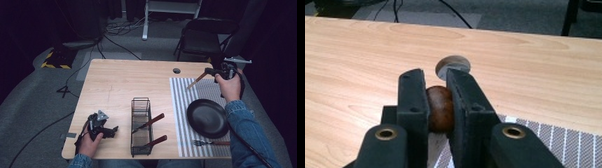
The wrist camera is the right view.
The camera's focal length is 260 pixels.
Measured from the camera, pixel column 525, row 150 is 6.5 cm away.
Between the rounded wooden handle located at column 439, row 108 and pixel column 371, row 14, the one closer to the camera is the rounded wooden handle located at column 439, row 108.
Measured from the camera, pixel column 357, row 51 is 42.7 cm away.
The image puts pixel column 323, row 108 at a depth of 36.0 cm.
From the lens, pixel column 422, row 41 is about 42.0 cm away.
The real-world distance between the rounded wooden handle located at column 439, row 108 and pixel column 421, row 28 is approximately 36.5 cm.
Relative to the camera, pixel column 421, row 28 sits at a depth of 44.0 cm.
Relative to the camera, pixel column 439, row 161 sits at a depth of 29.4 cm.
